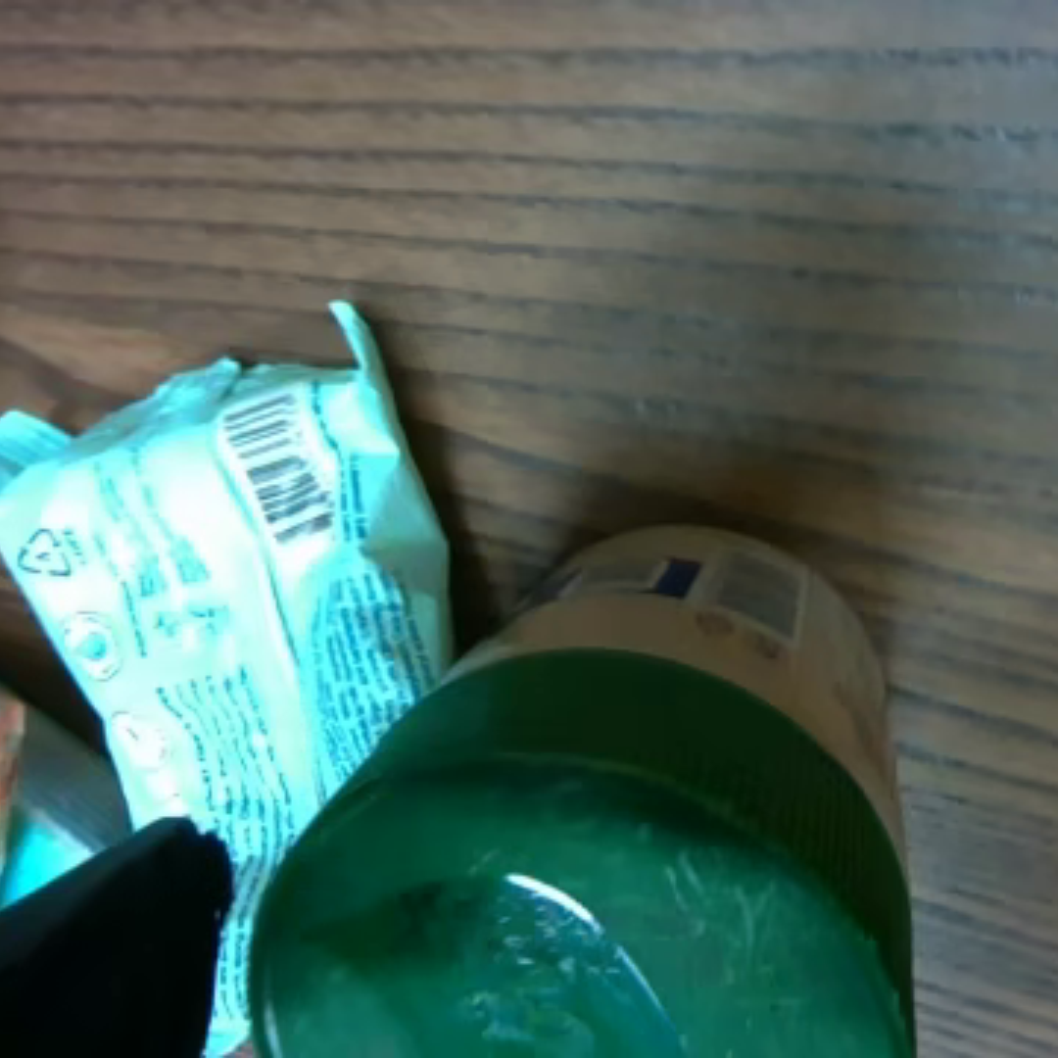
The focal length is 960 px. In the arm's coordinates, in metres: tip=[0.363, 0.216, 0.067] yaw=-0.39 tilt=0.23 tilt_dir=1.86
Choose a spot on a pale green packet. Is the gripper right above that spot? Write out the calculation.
Pale green packet: pixel (216, 530)
Going straight down, the gripper lands at: (666, 874)
Error right in the picture ≈ -0.083 m
Error up in the picture ≈ 0.018 m
Picture right, in the arm's axes = (cos(yaw), sin(yaw)) = (cos(-0.39), sin(-0.39)) = (0.925, -0.380)
Picture up, in the arm's axes = (-sin(yaw), cos(yaw)) = (0.380, 0.925)
Move = error right × picture right + error up × picture up = -0.083 × (0.925, -0.380) + 0.018 × (0.380, 0.925) = (-0.070, 0.048) m
Target = tip + move = (0.363, 0.216) + (-0.070, 0.048) = (0.293, 0.264) m
Length of the move = √((-0.070)² + 0.048²) = 0.085 m
Lined up (within 0.02 m)? 0.085 ≥ 0.02, so no
